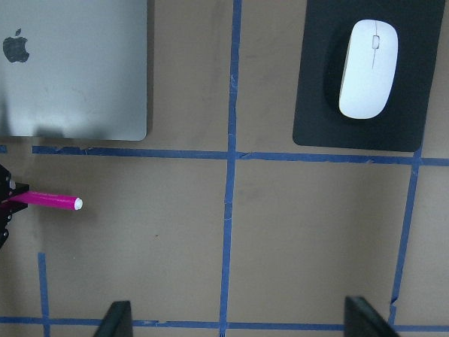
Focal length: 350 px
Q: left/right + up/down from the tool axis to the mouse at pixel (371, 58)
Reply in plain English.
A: Move 17.2 centimetres right and 17.6 centimetres up.
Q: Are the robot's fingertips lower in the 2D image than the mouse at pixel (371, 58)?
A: Yes.
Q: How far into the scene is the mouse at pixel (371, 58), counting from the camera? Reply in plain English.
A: Close to 39.7 centimetres.
